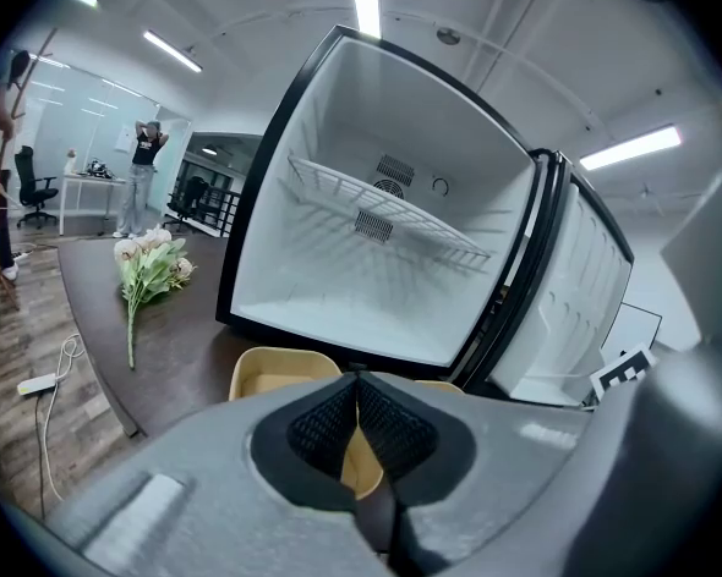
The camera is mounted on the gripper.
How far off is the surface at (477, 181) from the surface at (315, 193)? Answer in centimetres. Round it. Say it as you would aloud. thirty-seven centimetres
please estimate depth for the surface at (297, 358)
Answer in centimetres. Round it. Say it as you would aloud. twenty-two centimetres
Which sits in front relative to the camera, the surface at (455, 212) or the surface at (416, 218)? the surface at (416, 218)
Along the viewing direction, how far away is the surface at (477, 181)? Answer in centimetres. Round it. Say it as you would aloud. thirty-five centimetres
